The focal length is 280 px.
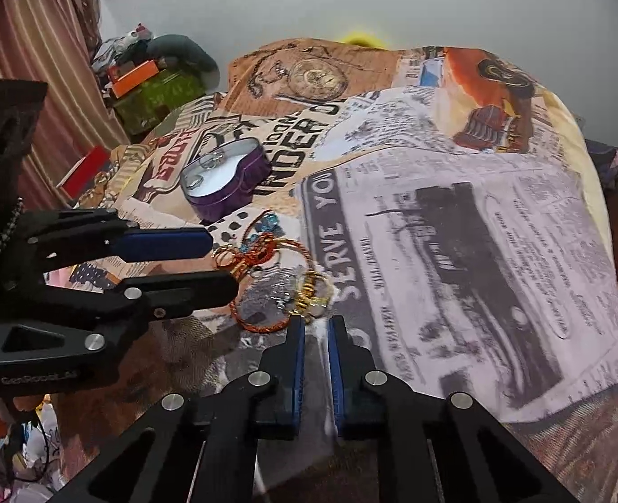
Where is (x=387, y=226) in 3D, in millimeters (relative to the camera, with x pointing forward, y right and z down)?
(183, 53, -17)

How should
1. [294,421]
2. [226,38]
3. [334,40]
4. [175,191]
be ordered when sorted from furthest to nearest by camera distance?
[226,38] > [334,40] > [175,191] > [294,421]

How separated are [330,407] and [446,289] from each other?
97 mm

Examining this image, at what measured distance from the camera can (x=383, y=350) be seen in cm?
12.1

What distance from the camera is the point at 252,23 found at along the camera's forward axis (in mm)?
1100

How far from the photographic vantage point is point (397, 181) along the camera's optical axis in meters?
0.20

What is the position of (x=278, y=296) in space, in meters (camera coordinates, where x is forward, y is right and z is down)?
(0.153, -0.017, 0.025)

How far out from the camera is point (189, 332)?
140 mm

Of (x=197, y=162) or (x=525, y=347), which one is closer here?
(x=525, y=347)

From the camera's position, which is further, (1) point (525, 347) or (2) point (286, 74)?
(2) point (286, 74)

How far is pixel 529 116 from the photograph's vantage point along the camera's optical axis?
34.2cm

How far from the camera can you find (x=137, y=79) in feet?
3.57

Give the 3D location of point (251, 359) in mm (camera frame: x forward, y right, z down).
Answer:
(125, -28, 52)

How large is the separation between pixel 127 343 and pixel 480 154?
0.32m

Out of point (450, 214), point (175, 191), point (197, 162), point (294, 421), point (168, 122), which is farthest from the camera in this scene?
point (168, 122)

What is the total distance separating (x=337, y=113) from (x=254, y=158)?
144 millimetres

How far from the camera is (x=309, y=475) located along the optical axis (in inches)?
3.03

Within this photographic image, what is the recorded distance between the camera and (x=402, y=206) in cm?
19.6

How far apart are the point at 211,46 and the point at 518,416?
1909 mm

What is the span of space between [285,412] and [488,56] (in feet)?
2.54

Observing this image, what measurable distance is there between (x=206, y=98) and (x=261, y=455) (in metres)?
1.17

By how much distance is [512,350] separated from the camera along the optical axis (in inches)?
4.41

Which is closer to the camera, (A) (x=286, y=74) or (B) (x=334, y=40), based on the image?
(A) (x=286, y=74)
